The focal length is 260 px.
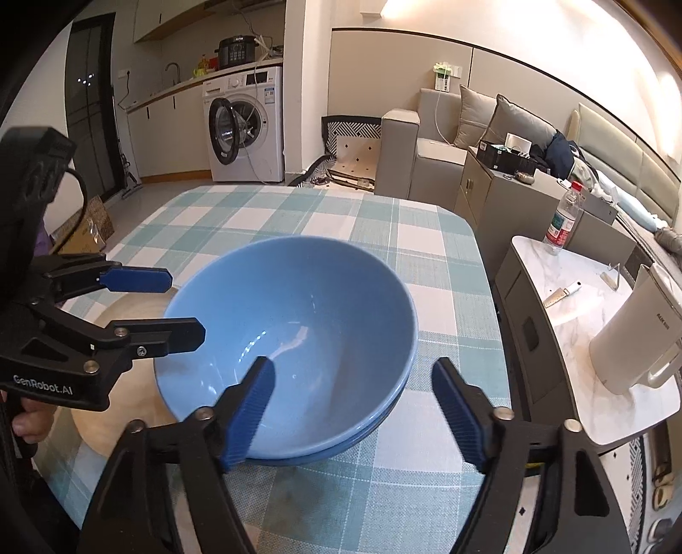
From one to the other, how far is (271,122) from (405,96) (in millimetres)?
978

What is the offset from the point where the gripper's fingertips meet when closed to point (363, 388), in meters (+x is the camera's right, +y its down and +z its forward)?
(0.006, 0.026, 0.037)

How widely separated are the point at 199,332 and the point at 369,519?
0.583 ft

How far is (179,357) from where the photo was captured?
0.143 meters

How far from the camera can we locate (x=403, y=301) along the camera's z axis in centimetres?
15.9

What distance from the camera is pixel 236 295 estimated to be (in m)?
0.199

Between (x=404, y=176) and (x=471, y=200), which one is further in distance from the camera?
(x=404, y=176)

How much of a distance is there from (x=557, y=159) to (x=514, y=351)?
123.5 centimetres

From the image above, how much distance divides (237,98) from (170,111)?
2.657 feet

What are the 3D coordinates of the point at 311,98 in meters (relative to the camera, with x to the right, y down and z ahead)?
(-0.274, -1.296, 1.347)

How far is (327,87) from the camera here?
151.8cm

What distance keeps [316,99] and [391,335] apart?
1893 millimetres

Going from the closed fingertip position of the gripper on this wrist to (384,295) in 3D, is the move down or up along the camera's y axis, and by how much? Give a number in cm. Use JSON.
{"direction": "up", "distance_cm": 3.6}

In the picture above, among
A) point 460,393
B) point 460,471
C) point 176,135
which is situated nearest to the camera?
point 460,393

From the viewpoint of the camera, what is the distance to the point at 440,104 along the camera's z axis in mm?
1351

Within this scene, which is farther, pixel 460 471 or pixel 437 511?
pixel 460 471

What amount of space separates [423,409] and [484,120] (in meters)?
1.733

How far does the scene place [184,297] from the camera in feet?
0.531

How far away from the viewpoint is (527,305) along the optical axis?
1.662ft

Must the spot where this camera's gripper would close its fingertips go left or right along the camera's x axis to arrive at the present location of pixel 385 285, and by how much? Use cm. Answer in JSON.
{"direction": "right", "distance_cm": 2.1}

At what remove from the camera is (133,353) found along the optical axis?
8.5cm

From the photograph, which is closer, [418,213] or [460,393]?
[460,393]

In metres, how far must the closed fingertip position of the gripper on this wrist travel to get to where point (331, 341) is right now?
0.083

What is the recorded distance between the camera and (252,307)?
208mm

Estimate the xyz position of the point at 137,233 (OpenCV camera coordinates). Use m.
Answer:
(-0.454, -0.130, 0.399)

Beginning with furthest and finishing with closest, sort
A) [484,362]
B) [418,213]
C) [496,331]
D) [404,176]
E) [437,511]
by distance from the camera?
[404,176]
[418,213]
[496,331]
[484,362]
[437,511]

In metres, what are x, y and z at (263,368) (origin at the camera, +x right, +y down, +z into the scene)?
(-0.036, 0.030, 0.098)
